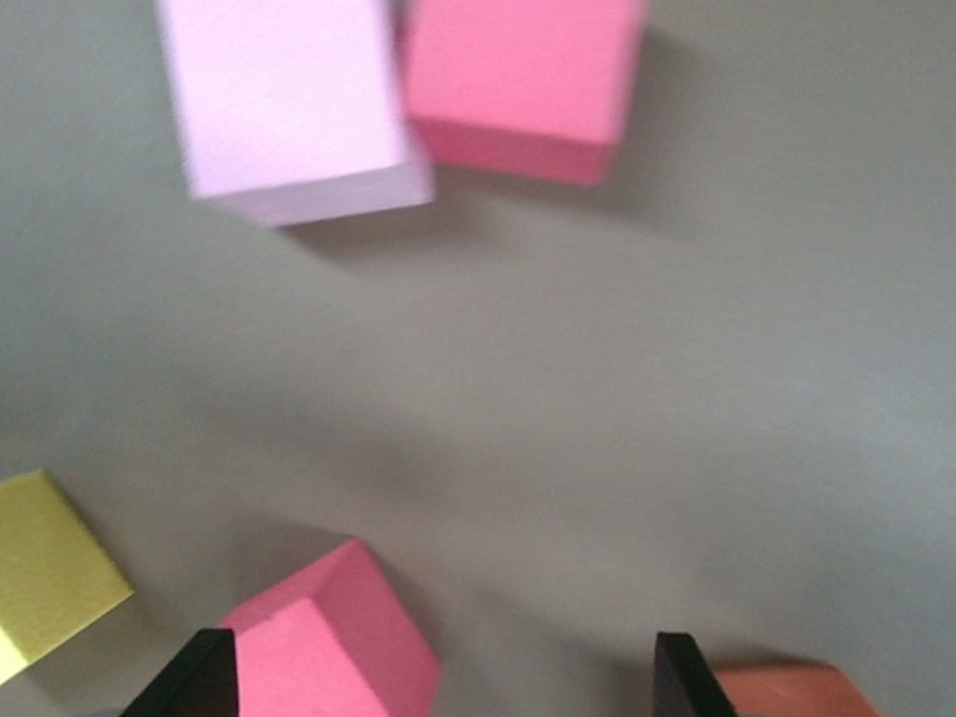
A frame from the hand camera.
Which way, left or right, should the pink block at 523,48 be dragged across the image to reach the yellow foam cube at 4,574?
left
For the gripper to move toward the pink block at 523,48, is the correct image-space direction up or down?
up
